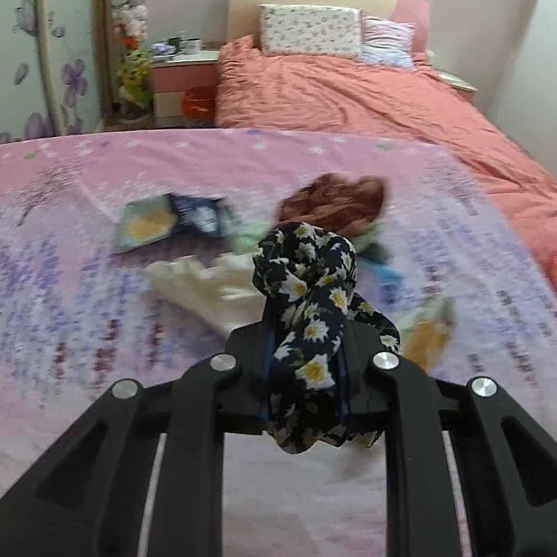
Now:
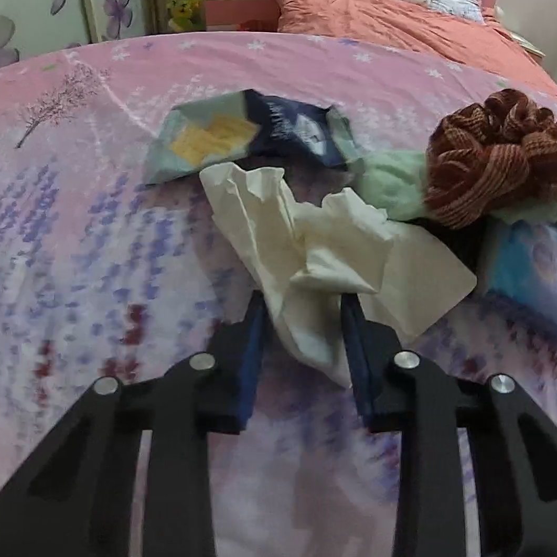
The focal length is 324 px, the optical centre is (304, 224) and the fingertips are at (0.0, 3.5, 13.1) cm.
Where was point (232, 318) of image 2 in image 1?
[166, 324]
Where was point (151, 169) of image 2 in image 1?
[117, 244]
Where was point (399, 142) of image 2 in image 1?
[271, 214]
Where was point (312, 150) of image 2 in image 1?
[205, 230]
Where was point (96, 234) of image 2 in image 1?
[86, 283]
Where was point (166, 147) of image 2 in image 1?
[126, 231]
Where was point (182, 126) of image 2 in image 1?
[133, 217]
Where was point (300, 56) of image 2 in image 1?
[214, 151]
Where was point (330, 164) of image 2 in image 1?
[217, 237]
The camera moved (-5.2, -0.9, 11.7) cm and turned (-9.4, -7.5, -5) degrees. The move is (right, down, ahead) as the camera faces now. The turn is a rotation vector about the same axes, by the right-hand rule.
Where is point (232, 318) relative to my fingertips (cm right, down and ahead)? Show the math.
In image 1: (166, 324)
Lens distortion: too large to triangulate
Depth by eye ≈ 12.5 cm
Right of the camera ≈ -2.9 cm
Down from the camera ≈ 3.8 cm
From the fingertips = (right, down, depth) - fingertips = (-2.9, 3.8, 12.5) - (0.0, 3.5, 13.1) = (-2.9, 0.3, -0.6) cm
Would the fingertips close on that exact spot? maybe
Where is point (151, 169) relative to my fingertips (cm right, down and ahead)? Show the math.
In image 1: (117, 244)
Lens distortion: too large to triangulate
Depth by eye ≈ 16.0 cm
Right of the camera ≈ -8.3 cm
Down from the camera ≈ -3.0 cm
From the fingertips = (right, down, depth) - fingertips = (-8.3, -3.0, 16.0) - (0.0, 3.5, 13.1) = (-8.3, -6.5, 2.9) cm
Would the fingertips close on that exact spot? no
